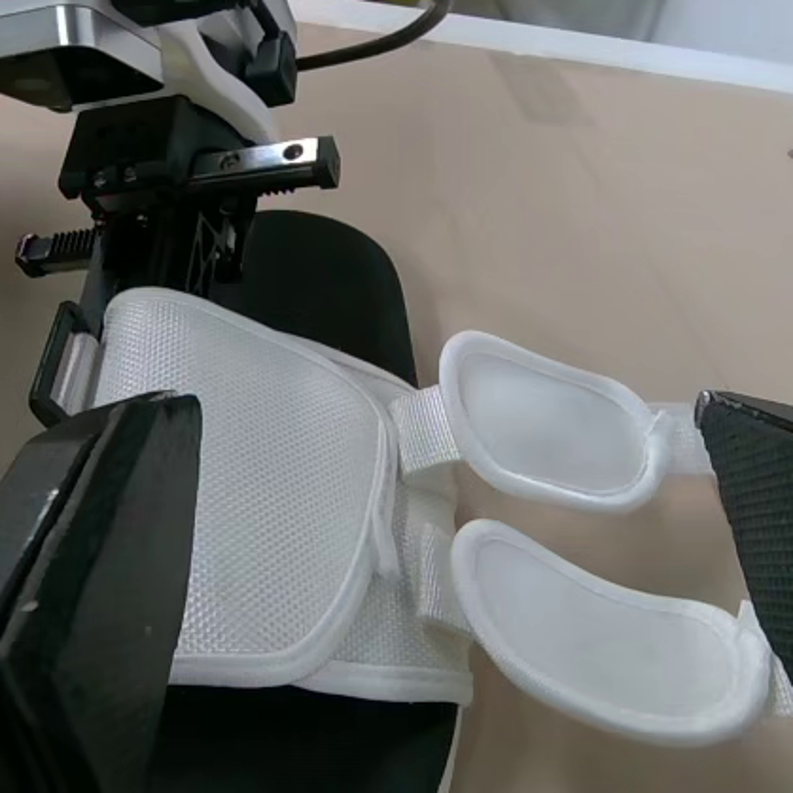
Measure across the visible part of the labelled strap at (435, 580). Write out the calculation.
Real size ≈ 2.6 cm
Opposite edges: (424, 527), (445, 629)
Apparent size = √((445 − 424)² + (629 − 527)²) = 104 px
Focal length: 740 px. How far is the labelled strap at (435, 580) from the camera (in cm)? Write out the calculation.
Depth = focal length × real size ÷ apparent size = 740 × 2.6 ÷ 104 = 18.5 cm
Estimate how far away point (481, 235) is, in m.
0.39
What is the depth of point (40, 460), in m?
0.07
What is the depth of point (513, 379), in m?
0.21
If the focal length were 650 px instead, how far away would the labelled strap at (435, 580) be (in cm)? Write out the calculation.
Depth = focal length × real size ÷ apparent size = 650 × 2.6 ÷ 104 = 16.2 cm
